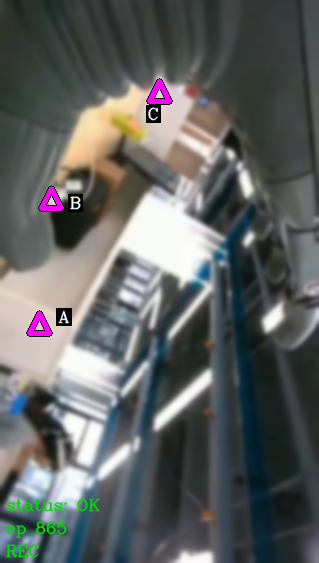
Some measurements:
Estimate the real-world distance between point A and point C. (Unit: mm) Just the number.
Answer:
1331
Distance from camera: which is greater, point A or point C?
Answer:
point C
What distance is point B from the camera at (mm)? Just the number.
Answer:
597
